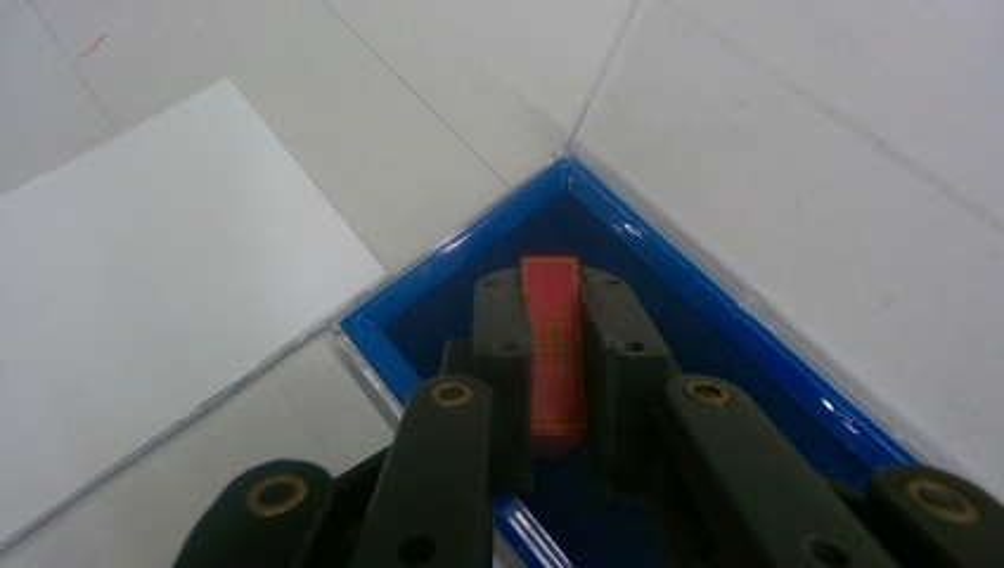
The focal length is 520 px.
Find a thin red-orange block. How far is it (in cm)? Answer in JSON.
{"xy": [552, 356], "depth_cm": 9.4}
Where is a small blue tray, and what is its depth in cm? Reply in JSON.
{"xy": [732, 344], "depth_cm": 13.0}
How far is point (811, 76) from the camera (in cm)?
18.8
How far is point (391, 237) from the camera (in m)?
0.161
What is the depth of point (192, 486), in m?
0.131
